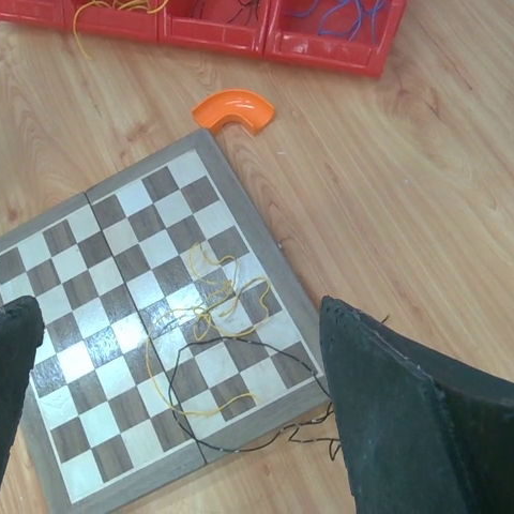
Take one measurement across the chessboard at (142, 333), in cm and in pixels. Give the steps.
Real span ≈ 28.7 cm
Edge pixels: (71, 198), (210, 462)
Apparent span = √((210 − 71)² + (462 − 198)²) = 298 px
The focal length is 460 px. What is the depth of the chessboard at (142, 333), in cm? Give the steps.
Depth = focal length × real span ÷ apparent span = 460 × 28.7 ÷ 298 = 44.3 cm
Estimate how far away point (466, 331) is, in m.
0.399
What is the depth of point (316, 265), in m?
0.439
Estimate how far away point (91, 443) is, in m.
0.404
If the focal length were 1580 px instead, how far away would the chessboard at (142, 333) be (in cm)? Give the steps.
Depth = focal length × real span ÷ apparent span = 1580 × 28.7 ÷ 298 = 152.2 cm
